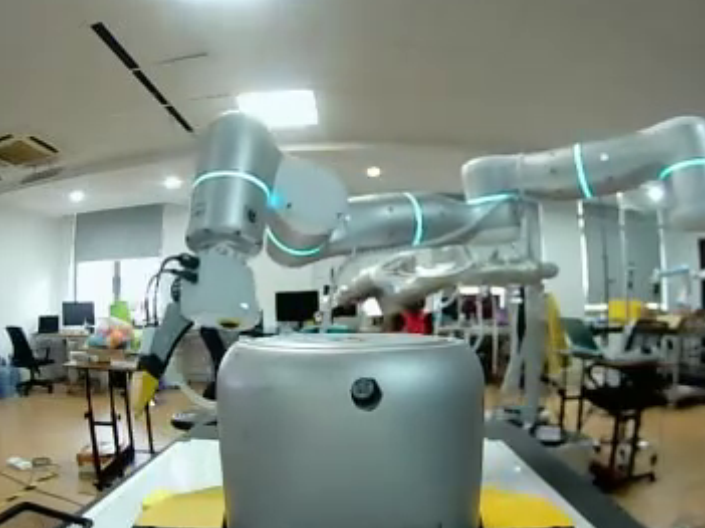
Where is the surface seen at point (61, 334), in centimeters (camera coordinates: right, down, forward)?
(-366.6, 78.2, 438.7)

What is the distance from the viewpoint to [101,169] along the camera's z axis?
387.9 cm

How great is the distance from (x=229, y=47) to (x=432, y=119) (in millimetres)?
1907

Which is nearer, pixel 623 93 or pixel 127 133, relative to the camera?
pixel 623 93

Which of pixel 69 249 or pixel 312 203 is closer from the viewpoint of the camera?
pixel 312 203

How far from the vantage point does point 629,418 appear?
1859 millimetres

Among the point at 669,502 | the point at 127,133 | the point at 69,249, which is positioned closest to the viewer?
the point at 669,502

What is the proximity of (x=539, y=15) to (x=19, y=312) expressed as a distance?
599.1 centimetres

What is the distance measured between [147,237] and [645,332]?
5341mm

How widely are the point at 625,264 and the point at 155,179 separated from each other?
5381 mm

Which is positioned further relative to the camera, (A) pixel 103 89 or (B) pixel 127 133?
(B) pixel 127 133

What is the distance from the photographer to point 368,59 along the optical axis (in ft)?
8.70

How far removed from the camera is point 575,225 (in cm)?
464.9

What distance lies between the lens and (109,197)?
469.0cm

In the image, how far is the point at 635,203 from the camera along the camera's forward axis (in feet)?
13.80

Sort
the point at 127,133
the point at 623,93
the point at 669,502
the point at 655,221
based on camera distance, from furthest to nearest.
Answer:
the point at 655,221 → the point at 127,133 → the point at 623,93 → the point at 669,502

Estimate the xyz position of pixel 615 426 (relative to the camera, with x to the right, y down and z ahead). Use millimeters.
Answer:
(1364, 808, 1774)

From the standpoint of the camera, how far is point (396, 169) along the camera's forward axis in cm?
471.4

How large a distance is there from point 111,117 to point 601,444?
442.0 cm

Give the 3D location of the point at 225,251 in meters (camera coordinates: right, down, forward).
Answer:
(-0.143, -0.015, 0.468)

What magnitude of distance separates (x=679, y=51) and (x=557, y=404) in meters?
2.82

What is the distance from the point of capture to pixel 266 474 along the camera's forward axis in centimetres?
6.4

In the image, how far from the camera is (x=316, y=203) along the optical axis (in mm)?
556
